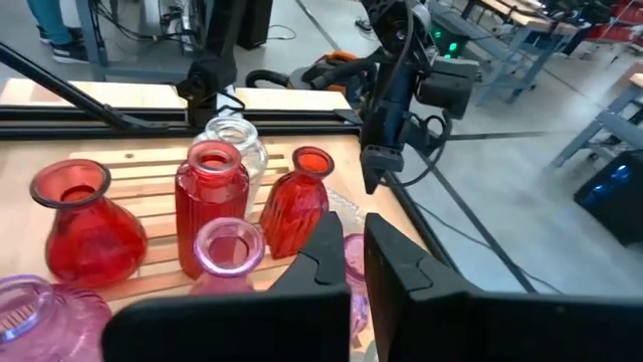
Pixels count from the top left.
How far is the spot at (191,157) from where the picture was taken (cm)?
21.5 centimeters.
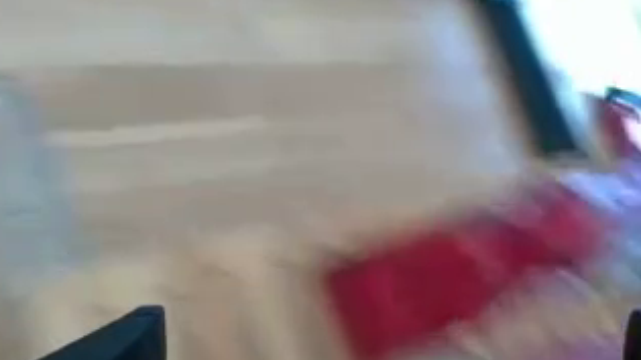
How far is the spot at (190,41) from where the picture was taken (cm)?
52.6 centimeters.
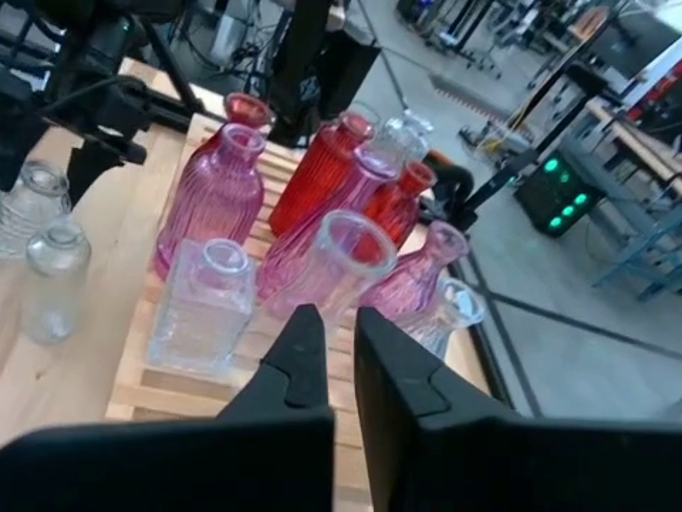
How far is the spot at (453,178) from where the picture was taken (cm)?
187.3 centimeters.
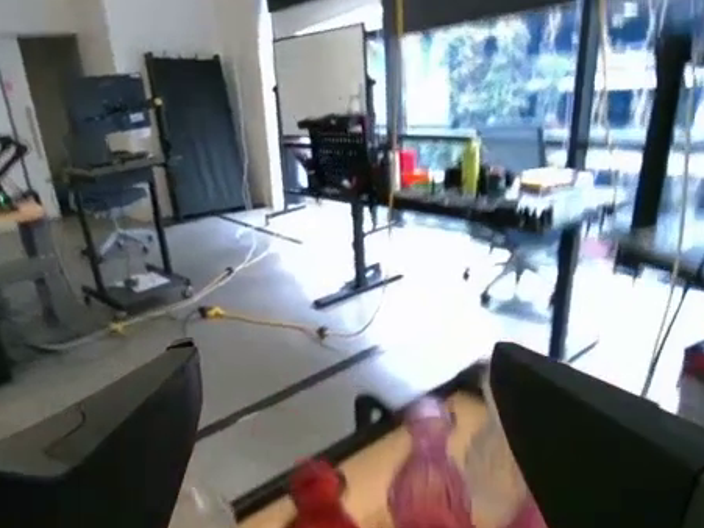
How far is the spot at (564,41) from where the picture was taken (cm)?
316.8 centimeters.
